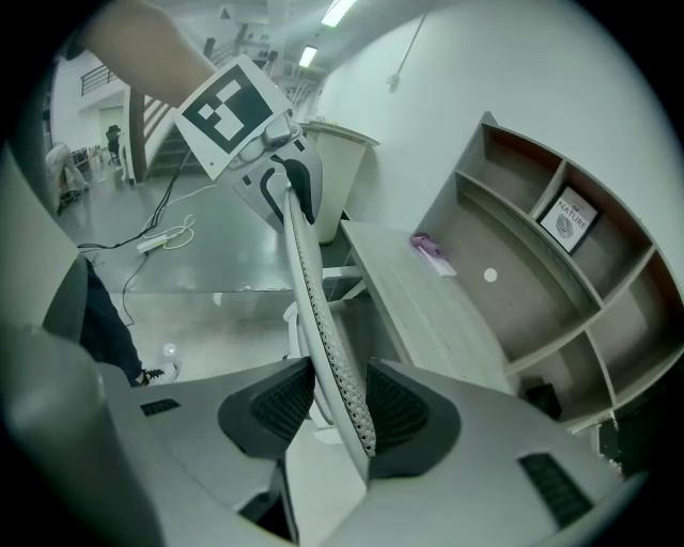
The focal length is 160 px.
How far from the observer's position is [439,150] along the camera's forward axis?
621 mm

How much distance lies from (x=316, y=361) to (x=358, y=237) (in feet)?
1.61

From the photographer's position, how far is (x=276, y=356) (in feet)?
2.66

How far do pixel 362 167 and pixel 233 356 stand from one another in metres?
1.70

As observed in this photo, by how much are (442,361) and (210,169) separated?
0.49 meters

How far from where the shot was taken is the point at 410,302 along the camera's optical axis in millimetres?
403

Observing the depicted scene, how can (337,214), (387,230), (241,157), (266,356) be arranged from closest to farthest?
(241,157) → (387,230) → (266,356) → (337,214)

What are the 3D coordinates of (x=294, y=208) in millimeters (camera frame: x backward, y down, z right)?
(-167, -73, -51)

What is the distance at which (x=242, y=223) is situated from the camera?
1.08 m

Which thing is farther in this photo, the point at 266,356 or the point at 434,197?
the point at 266,356

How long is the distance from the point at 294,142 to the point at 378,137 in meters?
1.37

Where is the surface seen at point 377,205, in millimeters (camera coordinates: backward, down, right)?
(-1119, -508, 274)

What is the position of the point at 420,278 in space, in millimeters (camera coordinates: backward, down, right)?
(-498, 13, 263)

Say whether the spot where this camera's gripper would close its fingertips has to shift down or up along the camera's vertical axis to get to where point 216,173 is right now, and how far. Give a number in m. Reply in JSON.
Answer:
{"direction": "up", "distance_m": 0.139}

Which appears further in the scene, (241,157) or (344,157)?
(344,157)

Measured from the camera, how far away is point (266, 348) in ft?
2.69

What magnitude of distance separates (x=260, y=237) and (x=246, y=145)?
104.9 centimetres

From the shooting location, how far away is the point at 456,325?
15.69 inches

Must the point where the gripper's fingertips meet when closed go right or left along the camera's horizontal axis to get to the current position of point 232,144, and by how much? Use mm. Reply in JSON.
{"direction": "left", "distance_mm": 82}

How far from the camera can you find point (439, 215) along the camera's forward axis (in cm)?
60.8

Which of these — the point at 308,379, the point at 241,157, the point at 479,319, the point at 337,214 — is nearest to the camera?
the point at 308,379

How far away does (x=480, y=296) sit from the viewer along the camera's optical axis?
0.50m

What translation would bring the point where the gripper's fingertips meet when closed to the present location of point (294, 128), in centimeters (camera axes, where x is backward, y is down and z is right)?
(-1.7, -19.7, -3.9)

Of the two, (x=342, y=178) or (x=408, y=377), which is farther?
(x=342, y=178)

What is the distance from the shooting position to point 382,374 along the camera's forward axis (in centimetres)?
8.1

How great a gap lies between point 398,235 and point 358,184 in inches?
37.40

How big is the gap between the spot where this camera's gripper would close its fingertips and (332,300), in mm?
745
